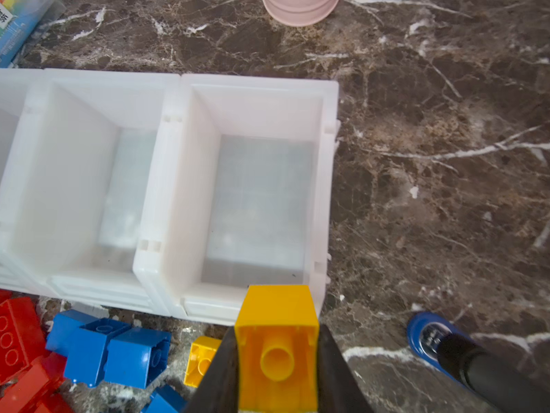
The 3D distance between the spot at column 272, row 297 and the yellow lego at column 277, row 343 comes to 2 centimetres.
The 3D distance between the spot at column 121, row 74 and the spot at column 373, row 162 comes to 23 centimetres.
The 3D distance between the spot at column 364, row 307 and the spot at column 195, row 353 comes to 16 centimetres.
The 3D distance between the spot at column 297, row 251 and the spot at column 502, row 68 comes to 27 centimetres.
